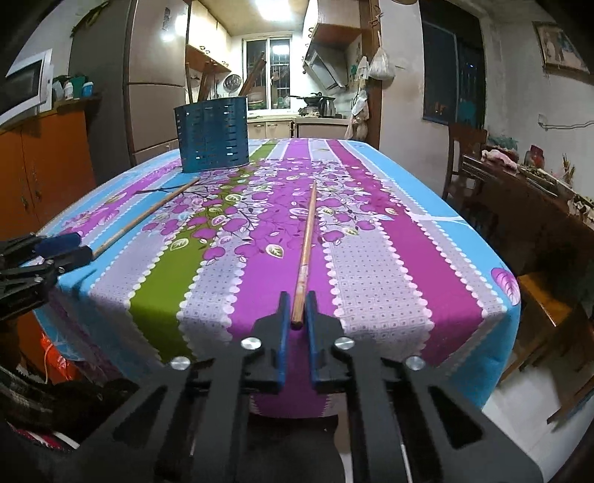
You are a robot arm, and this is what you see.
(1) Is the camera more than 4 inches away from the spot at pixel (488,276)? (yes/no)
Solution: Yes
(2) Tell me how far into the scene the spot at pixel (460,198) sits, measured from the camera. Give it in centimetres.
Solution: 139.1
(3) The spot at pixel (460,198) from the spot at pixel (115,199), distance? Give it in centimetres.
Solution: 193.1
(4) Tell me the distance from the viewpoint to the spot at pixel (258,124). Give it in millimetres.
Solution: 2847
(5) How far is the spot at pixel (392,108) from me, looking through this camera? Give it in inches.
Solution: 51.1
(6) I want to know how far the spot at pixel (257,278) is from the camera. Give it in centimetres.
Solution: 15.4
